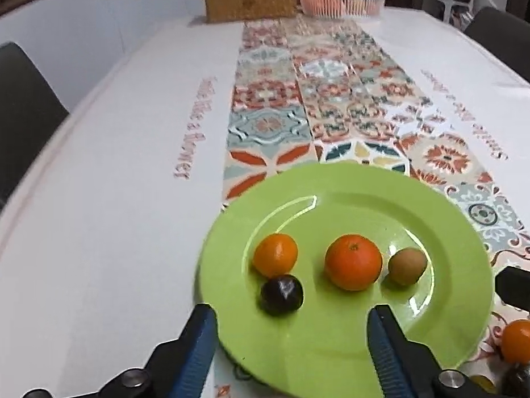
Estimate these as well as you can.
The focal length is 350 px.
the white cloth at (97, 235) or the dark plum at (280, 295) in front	the dark plum
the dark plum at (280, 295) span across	2.9 cm
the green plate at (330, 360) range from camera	20.2 cm
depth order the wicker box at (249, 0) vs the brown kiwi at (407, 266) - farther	the wicker box
